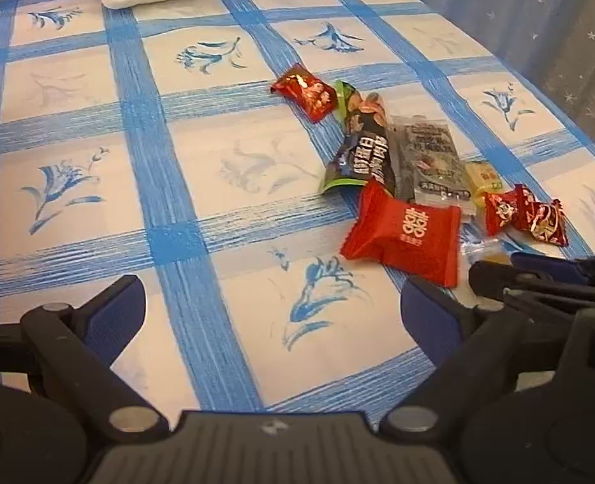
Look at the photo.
Camera-wise, the spot at pixel [285, 294] or the spot at pixel [122, 76], which is closer? Answer in a sentence.
=> The spot at pixel [285, 294] is nearer the lens.
How far is the spot at pixel [504, 155] from where the picture was taken? Measure in centimetres. Tell me briefly.
=> Close to 33.3 cm.
Given the spot at pixel [312, 381] and the spot at pixel [356, 2], return the one closer to the camera. Answer in a sentence.
=> Pretty sure it's the spot at pixel [312, 381].
Which would the camera see as farther away: the spot at pixel [569, 83] or the spot at pixel [421, 394]? Answer in a sentence.
=> The spot at pixel [569, 83] is the farther one.
Report the point-to-point distance between the spot at pixel [356, 2] and the spot at pixel [312, 381]. Measure in centimetres. Tell me briefly.
=> Just about 39.3 cm.
What's the distance between the spot at pixel [569, 83] and the spot at pixel [285, 294]? Measure in centimetres. Tell me briefly.
=> Around 113.0 cm.
